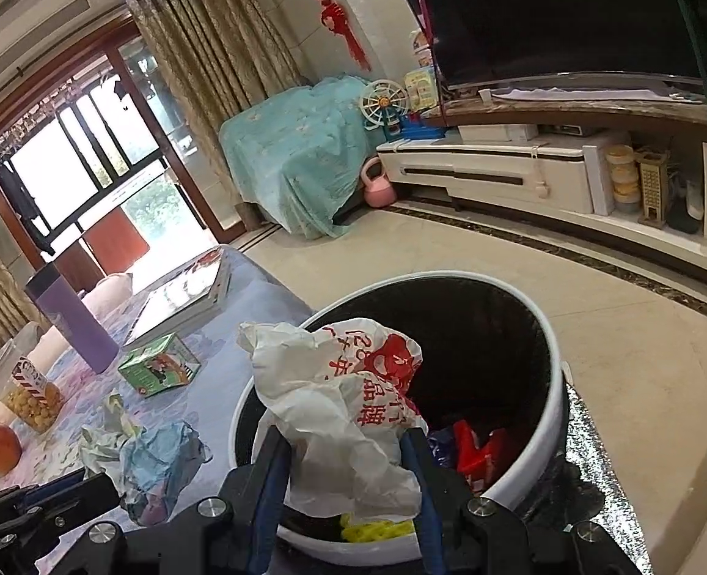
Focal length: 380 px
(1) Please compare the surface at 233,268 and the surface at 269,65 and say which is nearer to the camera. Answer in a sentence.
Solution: The surface at 233,268 is in front.
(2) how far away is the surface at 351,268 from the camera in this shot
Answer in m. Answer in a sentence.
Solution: The surface at 351,268 sits about 1.50m away.
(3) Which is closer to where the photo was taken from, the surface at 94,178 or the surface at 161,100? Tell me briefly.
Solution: Going with the surface at 161,100.
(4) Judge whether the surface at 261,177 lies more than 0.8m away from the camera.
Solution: yes
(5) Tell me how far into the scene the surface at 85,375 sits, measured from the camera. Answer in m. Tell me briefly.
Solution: Somewhere near 0.51m.
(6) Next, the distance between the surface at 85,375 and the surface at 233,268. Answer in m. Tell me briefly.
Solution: About 0.33m apart.
